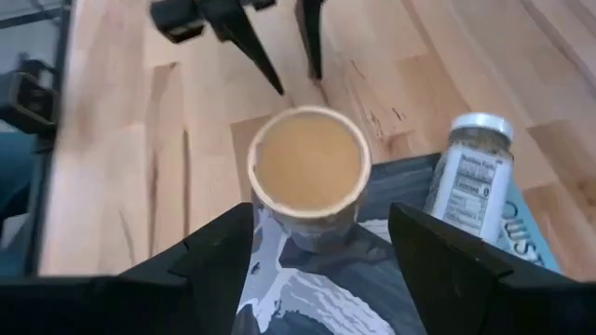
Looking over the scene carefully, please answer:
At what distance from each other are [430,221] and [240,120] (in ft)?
0.803

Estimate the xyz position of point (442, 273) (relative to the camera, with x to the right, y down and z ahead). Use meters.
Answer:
(0.038, 0.027, 0.078)

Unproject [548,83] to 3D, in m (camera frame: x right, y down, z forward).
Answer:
(0.243, -0.080, 0.287)

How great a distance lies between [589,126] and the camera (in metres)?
0.265

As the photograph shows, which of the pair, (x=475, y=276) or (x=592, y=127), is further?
(x=592, y=127)

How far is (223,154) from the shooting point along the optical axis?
11.40 inches

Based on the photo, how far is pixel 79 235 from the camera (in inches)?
10.65

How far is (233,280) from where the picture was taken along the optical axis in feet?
0.268

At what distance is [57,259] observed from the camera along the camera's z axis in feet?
0.866

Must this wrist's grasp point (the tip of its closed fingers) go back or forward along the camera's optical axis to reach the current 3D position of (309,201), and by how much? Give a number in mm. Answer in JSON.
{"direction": "forward", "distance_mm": 35}

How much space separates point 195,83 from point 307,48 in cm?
14.1

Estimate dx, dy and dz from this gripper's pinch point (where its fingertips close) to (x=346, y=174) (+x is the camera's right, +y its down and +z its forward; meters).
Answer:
(0.015, -0.015, 0.037)

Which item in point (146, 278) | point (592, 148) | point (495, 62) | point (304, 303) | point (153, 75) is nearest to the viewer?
point (146, 278)

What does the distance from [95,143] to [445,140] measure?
0.345 m

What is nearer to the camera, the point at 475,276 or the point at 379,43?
the point at 475,276

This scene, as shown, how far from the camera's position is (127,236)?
0.868ft

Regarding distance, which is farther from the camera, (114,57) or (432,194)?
(114,57)

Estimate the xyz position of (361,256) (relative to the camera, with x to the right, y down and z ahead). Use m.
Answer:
(0.050, 0.066, 0.223)

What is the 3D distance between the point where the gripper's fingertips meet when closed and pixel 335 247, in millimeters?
127

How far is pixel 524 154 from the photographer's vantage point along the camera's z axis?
0.853 feet

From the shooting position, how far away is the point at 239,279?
0.088m

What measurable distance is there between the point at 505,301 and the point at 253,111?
0.275 meters

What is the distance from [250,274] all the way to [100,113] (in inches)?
9.83

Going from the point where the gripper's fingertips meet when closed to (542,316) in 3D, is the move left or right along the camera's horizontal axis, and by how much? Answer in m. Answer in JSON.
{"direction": "right", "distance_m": 0.031}

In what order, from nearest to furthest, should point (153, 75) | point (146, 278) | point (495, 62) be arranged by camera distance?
point (146, 278), point (495, 62), point (153, 75)

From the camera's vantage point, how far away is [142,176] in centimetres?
28.9

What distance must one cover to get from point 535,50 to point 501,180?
0.635 ft
